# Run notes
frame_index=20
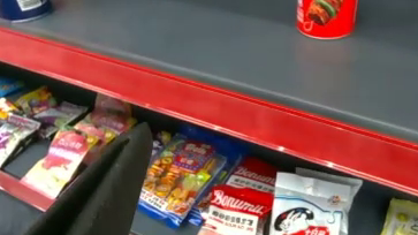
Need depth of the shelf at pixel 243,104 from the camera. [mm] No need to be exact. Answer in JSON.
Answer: {"result_mm": 348}
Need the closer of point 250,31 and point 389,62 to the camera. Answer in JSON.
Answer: {"result": "point 389,62"}
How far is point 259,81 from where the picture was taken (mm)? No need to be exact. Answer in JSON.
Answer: {"result_mm": 356}
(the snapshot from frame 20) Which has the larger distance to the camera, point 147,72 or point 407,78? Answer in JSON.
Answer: {"result": "point 147,72"}
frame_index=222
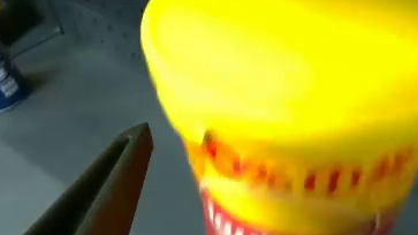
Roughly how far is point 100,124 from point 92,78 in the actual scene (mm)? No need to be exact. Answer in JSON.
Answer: {"result_mm": 76}
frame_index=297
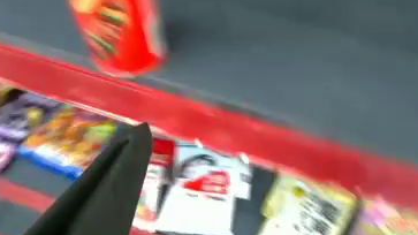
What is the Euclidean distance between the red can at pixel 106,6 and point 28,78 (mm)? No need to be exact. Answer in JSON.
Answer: {"result_mm": 158}
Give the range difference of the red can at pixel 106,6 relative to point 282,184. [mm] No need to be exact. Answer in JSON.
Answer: {"result_mm": -427}
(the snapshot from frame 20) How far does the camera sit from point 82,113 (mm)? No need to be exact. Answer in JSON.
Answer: {"result_mm": 1076}
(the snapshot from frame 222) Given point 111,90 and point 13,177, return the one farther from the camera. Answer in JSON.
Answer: {"result": "point 111,90"}
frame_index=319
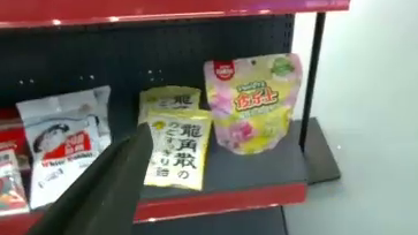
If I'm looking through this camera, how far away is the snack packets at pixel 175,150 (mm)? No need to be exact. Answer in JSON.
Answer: {"result_mm": 757}
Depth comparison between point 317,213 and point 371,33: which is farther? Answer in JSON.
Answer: {"result": "point 371,33"}
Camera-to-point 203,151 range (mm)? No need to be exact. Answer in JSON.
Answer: {"result_mm": 758}
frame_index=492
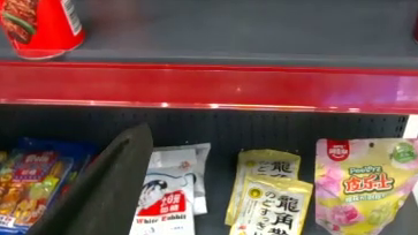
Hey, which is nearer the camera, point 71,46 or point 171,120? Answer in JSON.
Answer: {"result": "point 71,46"}
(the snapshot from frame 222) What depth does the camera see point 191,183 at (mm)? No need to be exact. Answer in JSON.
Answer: {"result_mm": 319}
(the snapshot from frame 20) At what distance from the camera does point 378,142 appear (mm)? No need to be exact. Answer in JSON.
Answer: {"result_mm": 284}
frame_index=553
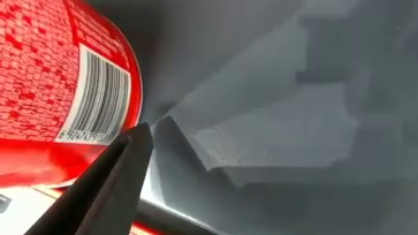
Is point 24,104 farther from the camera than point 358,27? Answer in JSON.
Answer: {"result": false}
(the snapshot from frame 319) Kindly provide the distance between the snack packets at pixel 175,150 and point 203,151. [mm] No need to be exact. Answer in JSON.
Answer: {"result_mm": 53}
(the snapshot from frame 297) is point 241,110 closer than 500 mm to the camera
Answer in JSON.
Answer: {"result": true}
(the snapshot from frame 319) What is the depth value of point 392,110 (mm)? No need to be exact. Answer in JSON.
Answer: {"result_mm": 1528}
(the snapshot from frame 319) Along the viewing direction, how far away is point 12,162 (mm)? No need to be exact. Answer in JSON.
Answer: {"result_mm": 749}
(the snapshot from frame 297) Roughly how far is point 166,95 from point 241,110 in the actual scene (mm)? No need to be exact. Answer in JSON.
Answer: {"result_mm": 68}
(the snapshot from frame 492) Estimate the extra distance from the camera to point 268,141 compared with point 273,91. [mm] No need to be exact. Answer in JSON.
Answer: {"result_mm": 476}
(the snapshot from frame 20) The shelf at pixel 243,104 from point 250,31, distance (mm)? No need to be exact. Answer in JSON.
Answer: {"result_mm": 138}
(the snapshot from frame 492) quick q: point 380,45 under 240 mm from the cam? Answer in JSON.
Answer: {"result": false}
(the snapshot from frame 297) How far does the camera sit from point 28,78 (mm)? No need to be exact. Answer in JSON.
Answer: {"result_mm": 403}
